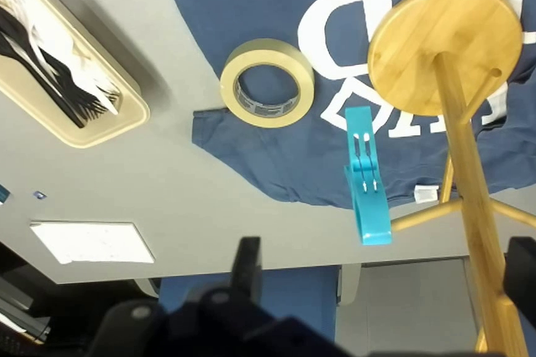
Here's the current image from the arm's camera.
From the image, the width of the tape roll at (263, 52) is estimated at 112 millimeters.
